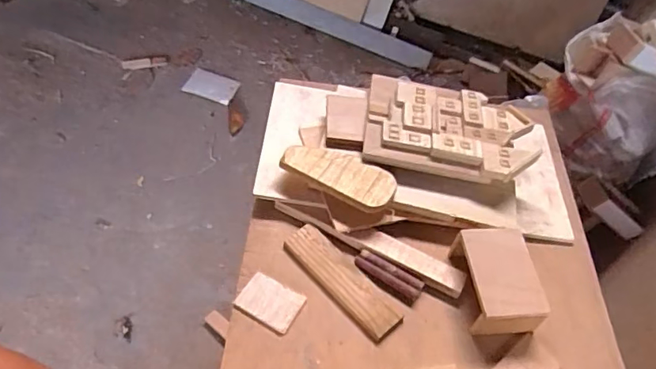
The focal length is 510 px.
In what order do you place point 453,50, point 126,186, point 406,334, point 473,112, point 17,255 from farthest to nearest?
1. point 453,50
2. point 126,186
3. point 17,255
4. point 473,112
5. point 406,334

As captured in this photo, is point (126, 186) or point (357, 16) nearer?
point (126, 186)

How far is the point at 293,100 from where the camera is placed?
0.879 metres

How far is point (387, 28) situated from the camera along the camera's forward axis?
2278 millimetres

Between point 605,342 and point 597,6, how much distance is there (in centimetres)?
187.0

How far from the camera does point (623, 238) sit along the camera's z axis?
4.456 ft

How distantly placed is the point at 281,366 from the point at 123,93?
1585 millimetres

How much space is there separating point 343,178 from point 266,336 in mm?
245

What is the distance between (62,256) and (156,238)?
26.0 centimetres

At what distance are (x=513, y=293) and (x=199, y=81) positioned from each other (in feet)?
5.388

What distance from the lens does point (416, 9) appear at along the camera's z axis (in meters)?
2.326

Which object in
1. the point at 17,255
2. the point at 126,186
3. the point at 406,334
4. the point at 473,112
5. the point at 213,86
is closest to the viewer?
the point at 406,334

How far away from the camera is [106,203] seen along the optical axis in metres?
1.620

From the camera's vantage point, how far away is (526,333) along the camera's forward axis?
676 millimetres

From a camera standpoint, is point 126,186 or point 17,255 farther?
point 126,186

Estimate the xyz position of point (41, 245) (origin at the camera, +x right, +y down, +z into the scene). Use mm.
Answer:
(-837, 177, 1489)

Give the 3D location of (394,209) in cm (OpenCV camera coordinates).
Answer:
(9.8, 3.7, 75.1)

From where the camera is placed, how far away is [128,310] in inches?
56.22

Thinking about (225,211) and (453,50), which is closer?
(225,211)

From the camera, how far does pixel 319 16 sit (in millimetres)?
2298

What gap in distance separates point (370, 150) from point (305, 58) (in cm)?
151.3

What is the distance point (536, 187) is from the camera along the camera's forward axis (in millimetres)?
844

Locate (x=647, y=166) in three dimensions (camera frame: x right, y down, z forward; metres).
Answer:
(0.890, -0.050, 1.410)
